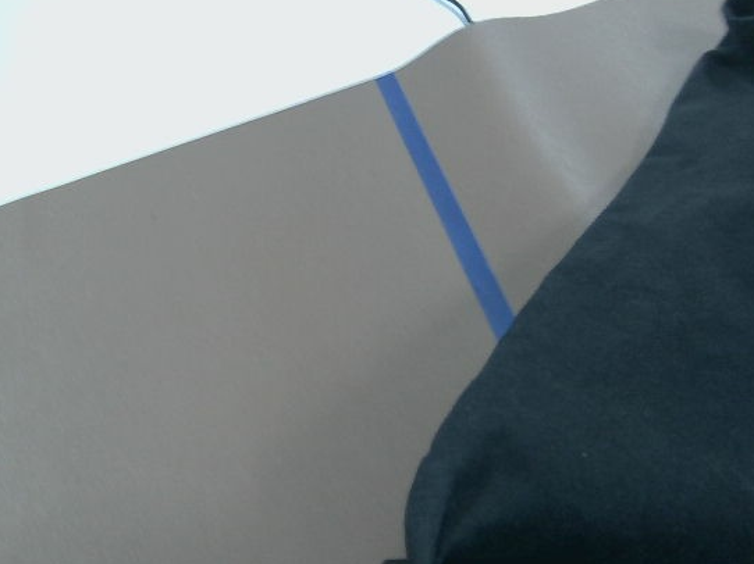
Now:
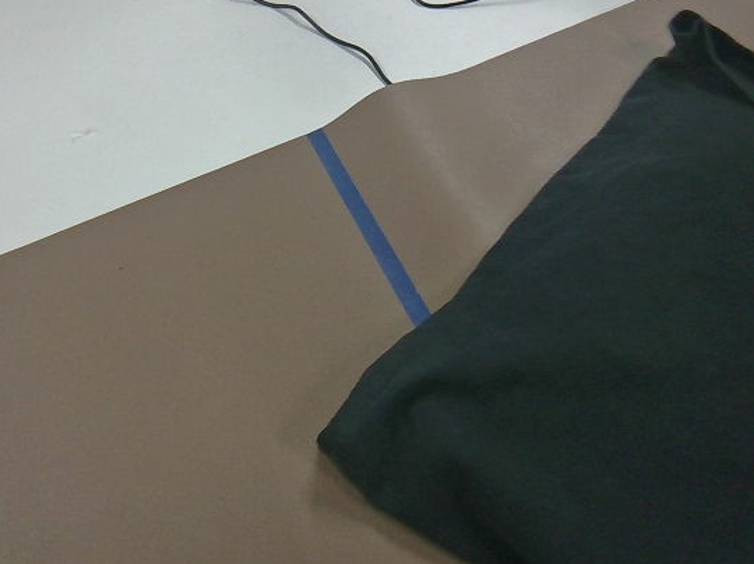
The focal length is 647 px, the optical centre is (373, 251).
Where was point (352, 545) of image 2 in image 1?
out of view
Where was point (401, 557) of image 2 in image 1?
out of view
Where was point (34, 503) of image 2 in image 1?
out of view
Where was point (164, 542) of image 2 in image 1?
out of view
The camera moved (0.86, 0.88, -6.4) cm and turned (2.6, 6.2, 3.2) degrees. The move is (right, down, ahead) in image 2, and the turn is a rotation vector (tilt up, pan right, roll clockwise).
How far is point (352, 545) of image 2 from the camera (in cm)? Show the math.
Same point in image 1: out of view, so can't triangulate
Depth ≈ 26.1 cm
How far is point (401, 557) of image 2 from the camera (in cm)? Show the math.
Same point in image 1: out of view, so can't triangulate
Depth ≈ 25.7 cm
